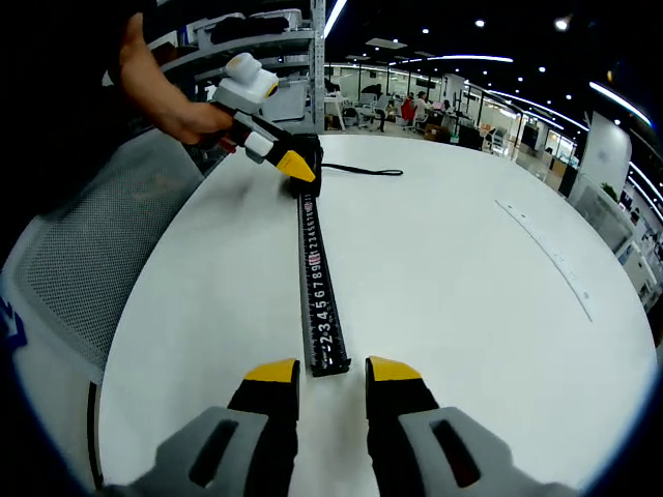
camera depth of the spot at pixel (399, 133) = 402.6 centimeters
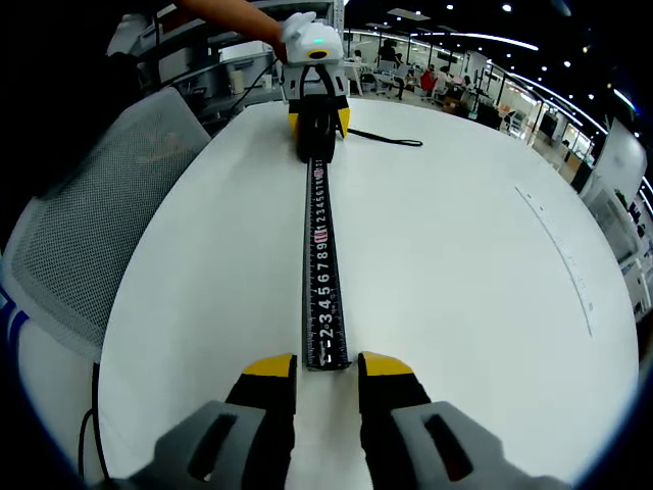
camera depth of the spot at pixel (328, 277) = 14.5 centimeters
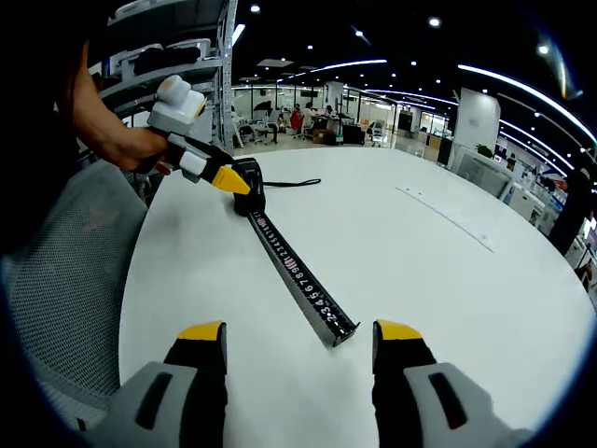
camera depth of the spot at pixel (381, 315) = 17.6 centimeters
